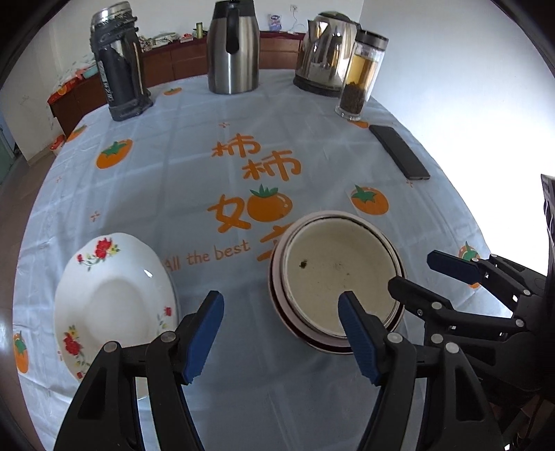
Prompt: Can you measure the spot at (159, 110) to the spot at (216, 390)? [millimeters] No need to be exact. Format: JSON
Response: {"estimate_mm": 559}

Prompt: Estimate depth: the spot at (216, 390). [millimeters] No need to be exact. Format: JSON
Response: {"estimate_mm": 164}

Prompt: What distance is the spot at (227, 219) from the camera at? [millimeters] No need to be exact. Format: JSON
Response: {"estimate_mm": 254}

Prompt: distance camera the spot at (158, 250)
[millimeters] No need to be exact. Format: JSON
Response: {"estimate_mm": 226}

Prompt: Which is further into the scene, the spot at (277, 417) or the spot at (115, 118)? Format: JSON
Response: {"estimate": "spot at (115, 118)"}

